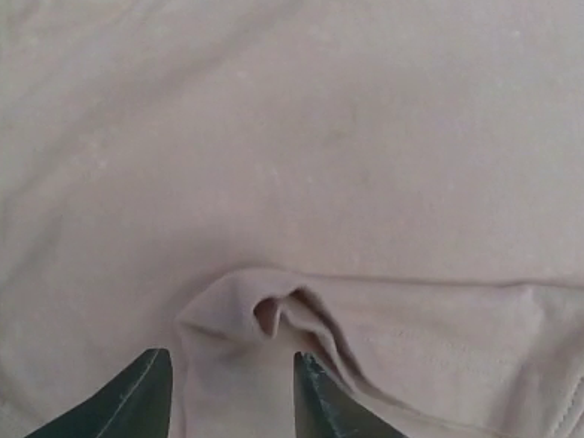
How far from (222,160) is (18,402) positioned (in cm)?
10.5

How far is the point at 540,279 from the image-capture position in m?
0.22

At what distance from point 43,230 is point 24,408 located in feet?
0.20

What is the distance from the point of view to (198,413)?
0.640ft

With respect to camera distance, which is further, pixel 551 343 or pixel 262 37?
pixel 551 343

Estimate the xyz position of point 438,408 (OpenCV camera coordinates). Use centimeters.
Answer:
(5.4, 7.0, 21.2)

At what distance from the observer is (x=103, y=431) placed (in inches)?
3.46

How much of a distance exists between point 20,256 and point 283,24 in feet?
0.38

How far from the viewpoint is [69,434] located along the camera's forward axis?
86 mm

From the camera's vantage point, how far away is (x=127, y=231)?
188 millimetres

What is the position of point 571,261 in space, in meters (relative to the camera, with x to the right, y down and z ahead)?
(0.104, 0.016, 0.220)

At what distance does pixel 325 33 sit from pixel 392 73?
0.03 meters

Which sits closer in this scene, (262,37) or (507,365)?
(262,37)

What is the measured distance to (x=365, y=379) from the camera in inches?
8.01

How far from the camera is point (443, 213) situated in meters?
0.21

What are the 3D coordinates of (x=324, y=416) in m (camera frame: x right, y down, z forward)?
(0.005, 0.034, 0.097)

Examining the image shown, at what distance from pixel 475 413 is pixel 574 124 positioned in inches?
4.39

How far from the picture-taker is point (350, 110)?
20.1 centimetres

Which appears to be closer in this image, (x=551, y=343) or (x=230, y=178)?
(x=230, y=178)

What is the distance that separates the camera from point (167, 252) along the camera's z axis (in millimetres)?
191
